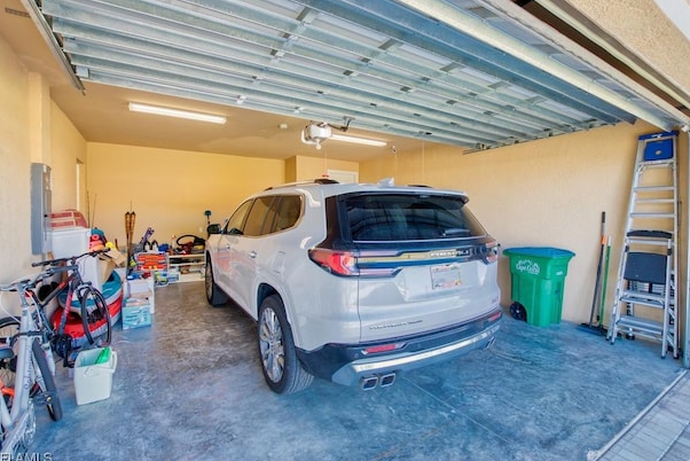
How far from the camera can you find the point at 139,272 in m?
5.05

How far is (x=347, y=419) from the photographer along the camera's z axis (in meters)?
2.28

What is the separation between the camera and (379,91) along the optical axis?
310 cm

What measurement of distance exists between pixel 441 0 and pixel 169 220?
7.48 m

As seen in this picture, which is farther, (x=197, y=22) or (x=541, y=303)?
(x=541, y=303)

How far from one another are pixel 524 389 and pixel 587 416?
1.41 ft

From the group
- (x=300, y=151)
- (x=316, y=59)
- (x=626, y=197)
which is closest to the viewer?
(x=316, y=59)

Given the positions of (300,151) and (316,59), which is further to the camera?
(300,151)

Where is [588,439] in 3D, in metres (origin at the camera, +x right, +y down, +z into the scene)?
(1.57, 1.35, 2.13)

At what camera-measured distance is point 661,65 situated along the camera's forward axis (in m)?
2.31

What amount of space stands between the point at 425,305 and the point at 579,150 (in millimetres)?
3770

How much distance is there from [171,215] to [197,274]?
169cm

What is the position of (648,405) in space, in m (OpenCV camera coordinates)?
(2.31, 1.33, 2.52)

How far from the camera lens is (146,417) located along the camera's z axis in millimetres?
2226

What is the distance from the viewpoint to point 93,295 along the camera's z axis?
3275 millimetres

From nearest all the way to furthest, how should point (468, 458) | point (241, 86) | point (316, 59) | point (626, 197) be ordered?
point (468, 458) < point (316, 59) < point (241, 86) < point (626, 197)

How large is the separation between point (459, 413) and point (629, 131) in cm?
390

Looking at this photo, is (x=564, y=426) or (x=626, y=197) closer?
(x=564, y=426)

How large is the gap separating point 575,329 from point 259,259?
4005 mm

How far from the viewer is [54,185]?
13.4 feet

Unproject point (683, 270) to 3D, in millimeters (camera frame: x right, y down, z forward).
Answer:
(3594, 419, 3504)

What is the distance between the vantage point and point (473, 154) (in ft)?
18.8

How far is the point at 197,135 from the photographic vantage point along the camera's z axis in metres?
5.96
